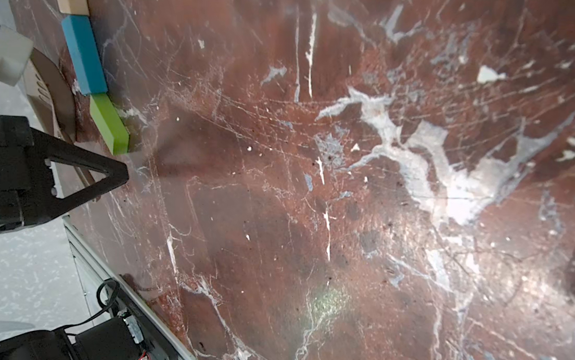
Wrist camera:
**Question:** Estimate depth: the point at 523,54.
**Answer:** Approximately 9.8 cm.

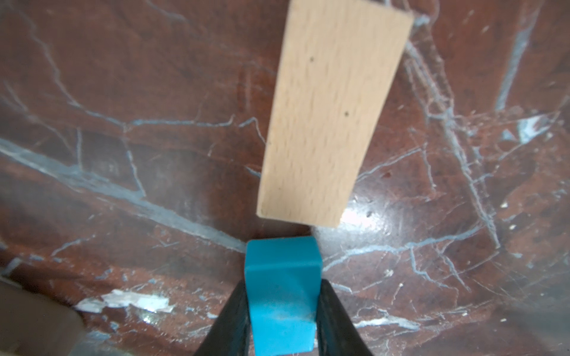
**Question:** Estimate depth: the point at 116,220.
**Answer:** Approximately 8.0 cm.

